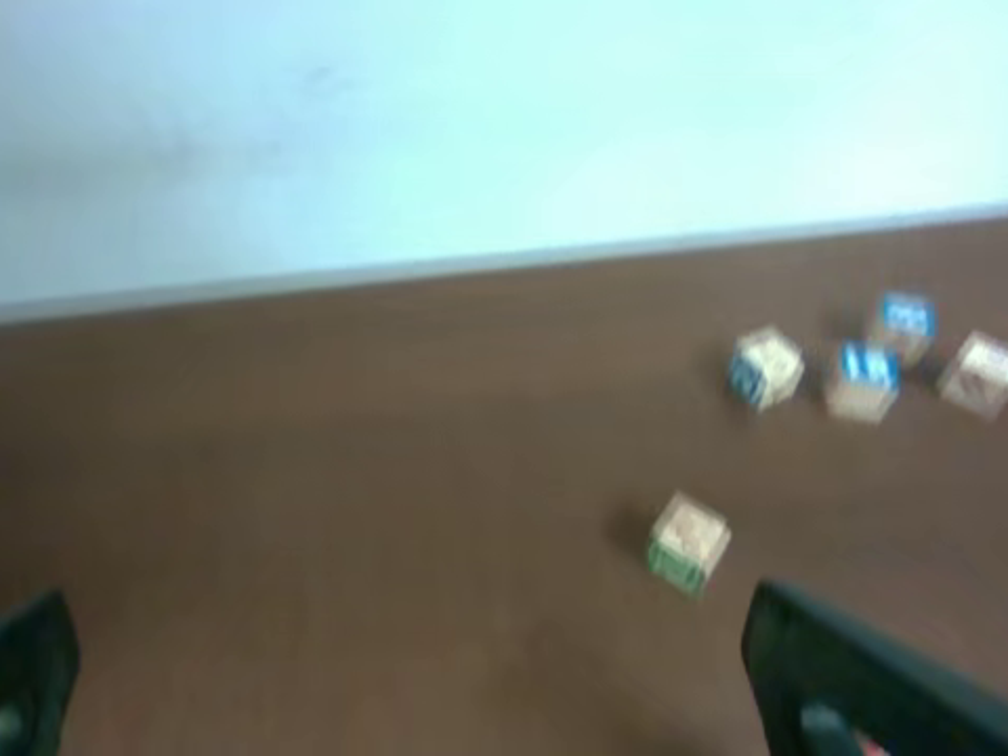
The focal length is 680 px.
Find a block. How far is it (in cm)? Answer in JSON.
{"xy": [985, 374], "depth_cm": 42.3}
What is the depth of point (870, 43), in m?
0.470
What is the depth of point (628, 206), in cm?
55.9
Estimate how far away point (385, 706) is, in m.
0.343
